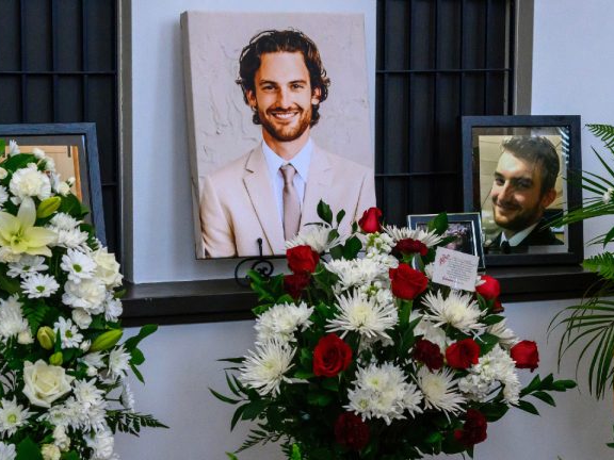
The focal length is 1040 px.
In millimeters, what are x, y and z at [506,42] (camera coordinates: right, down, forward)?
(755, -710, 3912)

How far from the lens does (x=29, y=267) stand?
7.20ft

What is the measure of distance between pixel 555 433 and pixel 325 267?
1.57 metres

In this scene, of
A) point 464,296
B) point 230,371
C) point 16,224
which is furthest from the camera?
point 230,371

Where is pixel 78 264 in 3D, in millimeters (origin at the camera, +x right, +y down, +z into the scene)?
(-486, 74, 2207)

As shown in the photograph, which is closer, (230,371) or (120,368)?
(120,368)

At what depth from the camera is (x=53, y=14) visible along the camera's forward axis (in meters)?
3.31

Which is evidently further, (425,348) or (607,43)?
(607,43)

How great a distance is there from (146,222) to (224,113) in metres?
0.44

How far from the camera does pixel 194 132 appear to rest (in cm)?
335

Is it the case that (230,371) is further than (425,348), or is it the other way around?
(230,371)

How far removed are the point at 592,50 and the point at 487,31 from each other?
0.40 metres

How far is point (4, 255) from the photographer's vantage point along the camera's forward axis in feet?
7.07

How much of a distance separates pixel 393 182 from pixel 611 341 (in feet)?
3.13

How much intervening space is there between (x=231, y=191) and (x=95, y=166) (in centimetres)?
46

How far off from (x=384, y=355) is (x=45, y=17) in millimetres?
1649

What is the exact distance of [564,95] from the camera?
3849 millimetres

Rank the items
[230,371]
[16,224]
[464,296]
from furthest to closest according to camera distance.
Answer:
[230,371]
[464,296]
[16,224]

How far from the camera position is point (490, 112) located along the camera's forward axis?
392 cm

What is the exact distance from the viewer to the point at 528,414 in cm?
371

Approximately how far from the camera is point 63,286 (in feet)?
7.42

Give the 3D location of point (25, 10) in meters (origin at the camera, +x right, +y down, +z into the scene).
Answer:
(-0.90, -0.70, 3.30)

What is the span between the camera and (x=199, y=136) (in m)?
3.35
